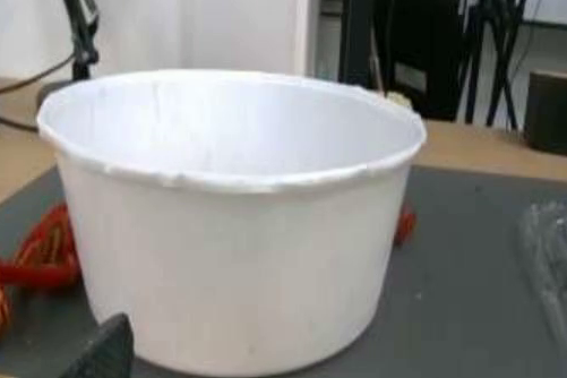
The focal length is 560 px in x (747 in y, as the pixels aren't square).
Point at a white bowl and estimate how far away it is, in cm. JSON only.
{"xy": [233, 214], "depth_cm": 24.2}
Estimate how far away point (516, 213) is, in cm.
53.1
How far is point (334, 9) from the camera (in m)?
1.761
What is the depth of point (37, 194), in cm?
49.4
